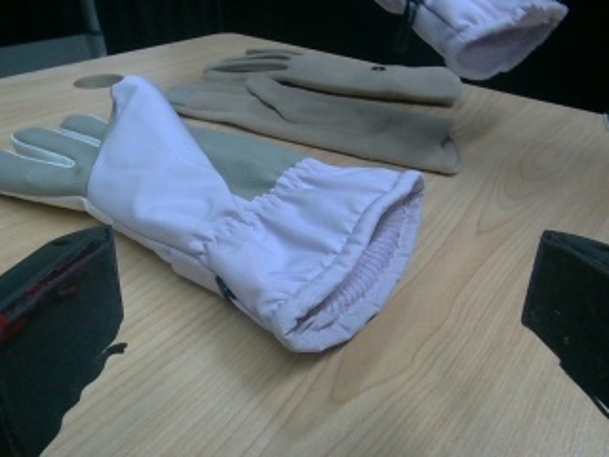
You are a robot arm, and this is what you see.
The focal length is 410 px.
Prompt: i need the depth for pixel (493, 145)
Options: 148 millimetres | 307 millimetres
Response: 307 millimetres

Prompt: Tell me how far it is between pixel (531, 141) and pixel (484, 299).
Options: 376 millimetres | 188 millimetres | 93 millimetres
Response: 188 millimetres

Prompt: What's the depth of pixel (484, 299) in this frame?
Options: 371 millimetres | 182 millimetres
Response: 182 millimetres

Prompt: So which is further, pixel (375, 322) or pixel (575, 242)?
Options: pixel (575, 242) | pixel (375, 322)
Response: pixel (375, 322)

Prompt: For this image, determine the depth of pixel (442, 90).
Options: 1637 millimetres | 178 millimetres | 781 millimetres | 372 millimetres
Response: 372 millimetres

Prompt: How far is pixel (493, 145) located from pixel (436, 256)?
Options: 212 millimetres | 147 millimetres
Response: 147 millimetres

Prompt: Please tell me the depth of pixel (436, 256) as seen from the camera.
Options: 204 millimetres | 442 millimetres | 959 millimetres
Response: 204 millimetres

